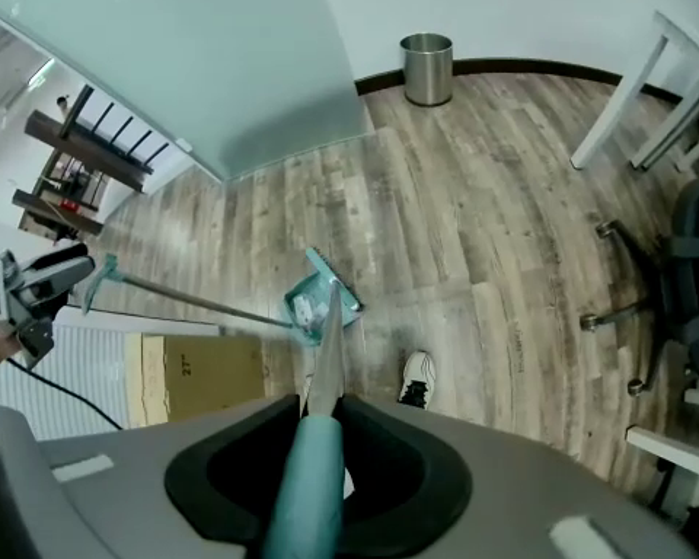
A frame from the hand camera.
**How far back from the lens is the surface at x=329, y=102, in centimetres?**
77.5 cm

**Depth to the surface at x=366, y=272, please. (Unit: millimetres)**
813 mm

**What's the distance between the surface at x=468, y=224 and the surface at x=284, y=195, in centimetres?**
80.9 cm

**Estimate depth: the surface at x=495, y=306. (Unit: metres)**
0.679 m

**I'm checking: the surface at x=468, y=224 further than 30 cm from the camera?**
yes

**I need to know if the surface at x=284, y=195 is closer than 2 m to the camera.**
yes

